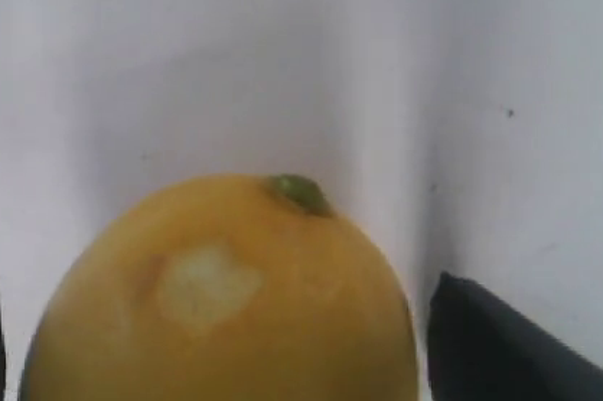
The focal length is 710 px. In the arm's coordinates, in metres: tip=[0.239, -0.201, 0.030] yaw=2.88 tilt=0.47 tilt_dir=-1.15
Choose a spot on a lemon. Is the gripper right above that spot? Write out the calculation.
Lemon: pixel (217, 361)
Spot straight below the gripper: (217, 330)
Offset right in the picture ≈ 0.011 m
Offset up in the picture ≈ 0.006 m, after correcting for the viewing angle (in raw pixels, the point is below the landing spot)
Picture right, in the arm's axes = (cos(yaw), sin(yaw)) = (cos(2.88), sin(2.88)) = (-0.966, 0.259)
Picture up, in the arm's axes = (-sin(yaw), cos(yaw)) = (-0.259, -0.966)
Move = offset right × picture right + offset up × picture up = 0.011 × (-0.966, 0.259) + 0.006 × (-0.259, -0.966) = (-0.012, -0.003) m
Target = tip + move = (0.239, -0.201) + (-0.012, -0.003) = (0.227, -0.204) m
Length of the move = √((-0.012)² + (-0.003)²) = 0.012 m
Lined up (within 0.02 m)? 0.012 < 0.02, so yes
